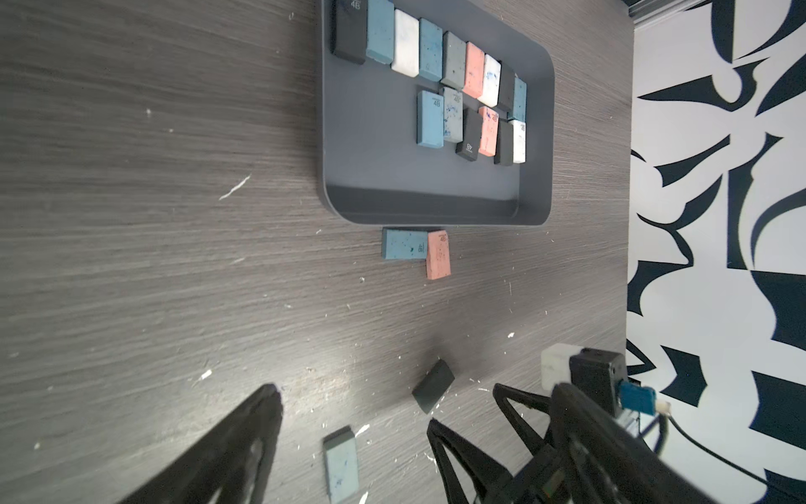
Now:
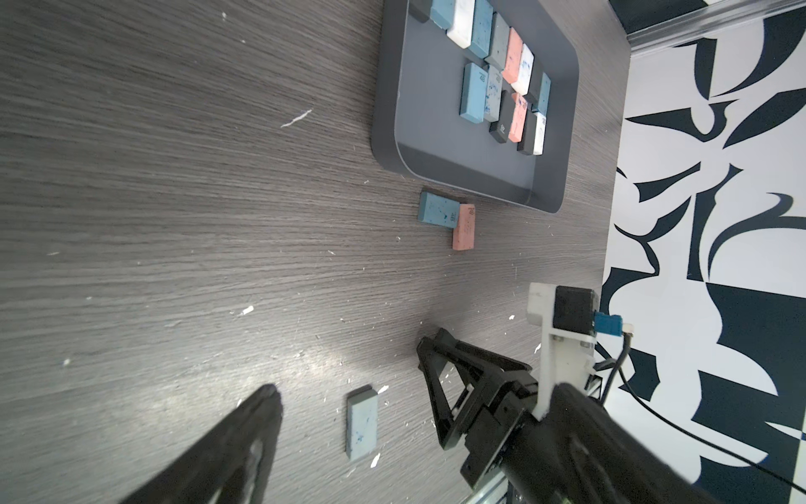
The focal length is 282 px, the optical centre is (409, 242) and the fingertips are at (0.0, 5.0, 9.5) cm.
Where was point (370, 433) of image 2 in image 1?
[350, 476]
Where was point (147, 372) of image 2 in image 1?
[113, 445]
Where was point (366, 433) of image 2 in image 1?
[345, 476]
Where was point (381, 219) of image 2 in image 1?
[340, 264]
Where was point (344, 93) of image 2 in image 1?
[283, 153]
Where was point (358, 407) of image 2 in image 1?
[333, 452]
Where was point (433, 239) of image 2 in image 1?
[402, 272]
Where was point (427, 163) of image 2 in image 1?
[380, 204]
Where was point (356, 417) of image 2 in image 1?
[332, 462]
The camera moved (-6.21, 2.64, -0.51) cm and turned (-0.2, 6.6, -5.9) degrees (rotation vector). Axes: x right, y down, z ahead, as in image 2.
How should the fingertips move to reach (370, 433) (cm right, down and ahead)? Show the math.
In image 1: (350, 476)
Lens distortion: small
Without the rotation = (350, 476) rotated by (0.2, -6.6, 5.9) degrees = (290, 474)
Disparity in x = 290 − 370 = -80 px
Pixels from centre = 290 − 409 = -119 px
Depth = (focal length × move right − pixels from centre × move ahead) / disparity = (282 × (-6.21) − (-119) × (-0.51)) / (-80) = (-1751.22 − 60.69) / (-80) = -1811.91 / (-80) = 22.6 cm
Right of the camera ≈ -3.2 cm
Down from the camera ≈ 14.4 cm
From the fingertips = (right, down, depth) − fingertips = (-3.2, 14.4, 22.6) − (0.0, 5.0, 9.5) = (-3.2, 9.4, 13.1) cm
Would closing now pinch that exact spot? no
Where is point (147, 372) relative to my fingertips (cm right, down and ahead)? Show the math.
In image 1: (113, 445)
Lens distortion: small
Without the rotation = (113, 445) rotated by (0.2, -6.6, 5.9) degrees = (12, 436)
Disparity in x = 12 − 147 = -135 px
Pixels from centre = 12 − 409 = -397 px
Depth = (focal length × move right − pixels from centre × move ahead) / disparity = (282 × (-6.21) − (-397) × (-0.51)) / (-135) = (-1751.22 − 202.47) / (-135) = -1953.69 / (-135) = 14.5 cm
Right of the camera ≈ -13.6 cm
Down from the camera ≈ 6.3 cm
From the fingertips = (right, down, depth) − fingertips = (-13.6, 6.3, 14.5) − (0.0, 5.0, 9.5) = (-13.6, 1.3, 5.0) cm
Would closing now pinch that exact spot? no
